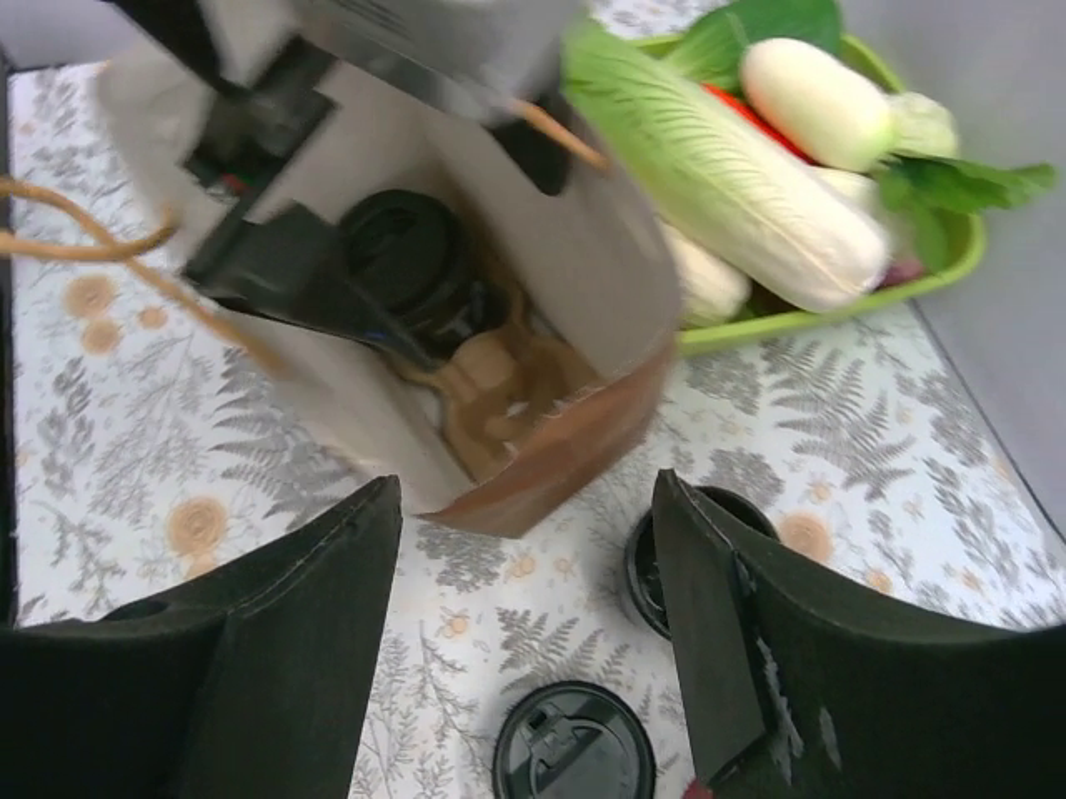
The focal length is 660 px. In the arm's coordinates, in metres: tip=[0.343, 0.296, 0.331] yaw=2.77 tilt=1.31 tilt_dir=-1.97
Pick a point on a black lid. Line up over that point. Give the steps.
Black lid: pixel (572, 739)
Spot straight below the gripper: (499, 635)
Gap right in the picture ≈ 0.043 m
Gap up in the picture ≈ -0.061 m
Picture right, in the arm's axes = (cos(yaw), sin(yaw)) = (cos(2.77), sin(2.77)) = (-0.932, 0.363)
Picture up, in the arm's axes = (-sin(yaw), cos(yaw)) = (-0.363, -0.932)
Move = gap right × picture right + gap up × picture up = 0.043 × (-0.932, 0.363) + (-0.061) × (-0.363, -0.932) = (-0.018, 0.072) m
Target = tip + move = (0.343, 0.296) + (-0.018, 0.072) = (0.325, 0.368) m
Length of the move = √((-0.018)² + 0.072²) = 0.074 m
Lined up before the move (within 0.02 m)? 0.074 ≥ 0.02, so no
